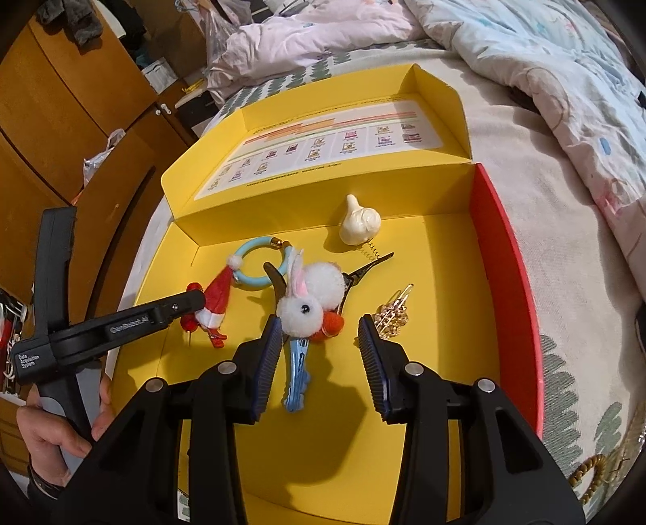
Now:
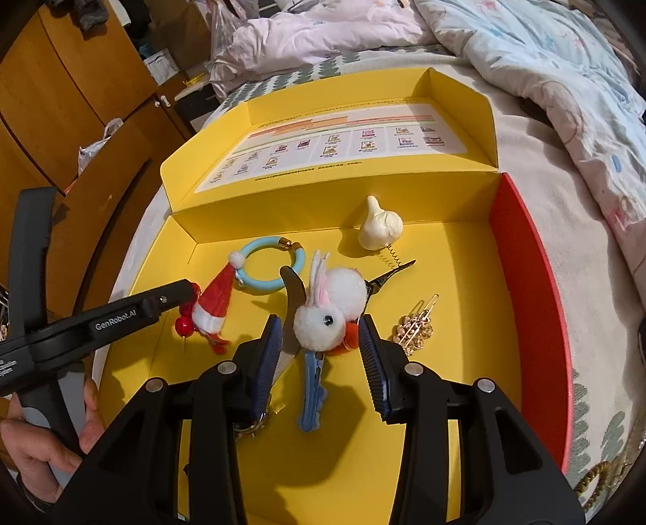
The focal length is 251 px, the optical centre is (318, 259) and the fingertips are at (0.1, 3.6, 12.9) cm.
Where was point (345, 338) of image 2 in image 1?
[323, 325]
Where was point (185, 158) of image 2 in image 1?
[184, 167]
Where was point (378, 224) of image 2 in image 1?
[356, 220]
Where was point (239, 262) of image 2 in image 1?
[237, 264]
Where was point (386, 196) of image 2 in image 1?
[366, 194]
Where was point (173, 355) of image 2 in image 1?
[180, 347]
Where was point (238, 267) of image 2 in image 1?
[235, 269]
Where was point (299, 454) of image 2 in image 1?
[286, 434]
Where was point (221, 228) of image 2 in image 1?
[220, 231]
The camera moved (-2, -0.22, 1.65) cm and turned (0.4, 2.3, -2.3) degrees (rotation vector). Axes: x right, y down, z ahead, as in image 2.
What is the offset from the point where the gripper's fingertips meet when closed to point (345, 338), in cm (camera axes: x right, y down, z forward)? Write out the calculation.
Same point in image 1: (323, 325)
Lens distortion: small
With the camera's turn undone = (323, 325) rotated by (-0.4, -2.3, 2.3) degrees = (310, 327)
Disparity in x = 310 - 345 = -35 px
Pixels from centre = 310 - 318 = -8 px
Depth = (focal length * move right - pixels from centre * move ahead) / disparity = (251 * (-2) - (-8) * 1.65) / (-35) = (-502 - (-13.2)) / (-35) = -488.8 / (-35) = 14.0 cm
Right of the camera ~ 1.5 cm
Down from the camera ~ 4.6 cm
From the fingertips = (right, down, depth) - fingertips = (1.5, 4.6, 14.0) - (0.1, 3.6, 12.9) = (1.4, 1.0, 1.1) cm
If I closed now, would that point be between the fingertips? maybe
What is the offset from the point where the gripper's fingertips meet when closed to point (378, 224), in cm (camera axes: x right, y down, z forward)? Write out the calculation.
Same point in image 1: (356, 220)
Lens distortion: small
With the camera's turn undone = (356, 220) rotated by (-0.4, -2.3, 2.3) degrees = (347, 223)
Disparity in x = 347 - 378 = -31 px
Pixels from centre = 347 - 318 = 29 px
Depth = (focal length * move right - pixels from centre * move ahead) / disparity = (251 * (-2) - 29 * 1.65) / (-31) = (-502 - 47.85) / (-31) = -549.85 / (-31) = 17.7 cm
Right of the camera ~ 4.4 cm
Down from the camera ~ -2.6 cm
From the fingertips = (right, down, depth) - fingertips = (4.4, -2.6, 17.7) - (0.1, 3.6, 12.9) = (4.3, -6.2, 4.8) cm
If I closed now, would that point be between the fingertips? no
